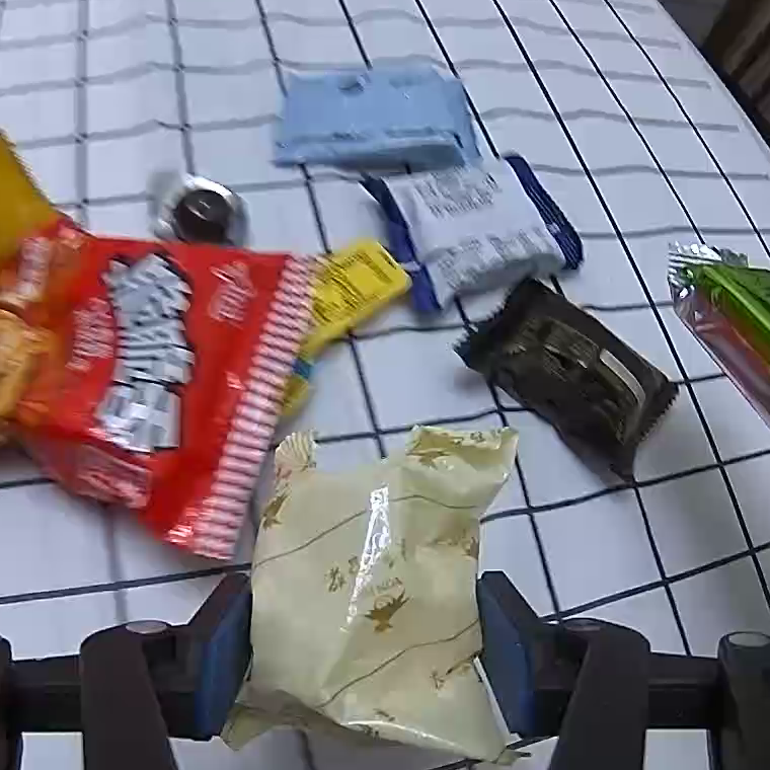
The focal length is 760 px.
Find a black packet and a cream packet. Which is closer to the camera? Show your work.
Black packet: at (563, 372), depth ≈ 25.8 cm
Cream packet: at (382, 585), depth ≈ 12.8 cm
Comparison: 12.8 < 25.8
Closer: cream packet
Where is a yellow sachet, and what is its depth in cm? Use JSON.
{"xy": [352, 287], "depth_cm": 27.4}
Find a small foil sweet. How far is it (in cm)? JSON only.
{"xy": [200, 212], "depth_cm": 27.9}
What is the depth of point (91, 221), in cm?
27.9
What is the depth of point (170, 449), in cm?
20.5
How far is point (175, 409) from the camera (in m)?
0.209
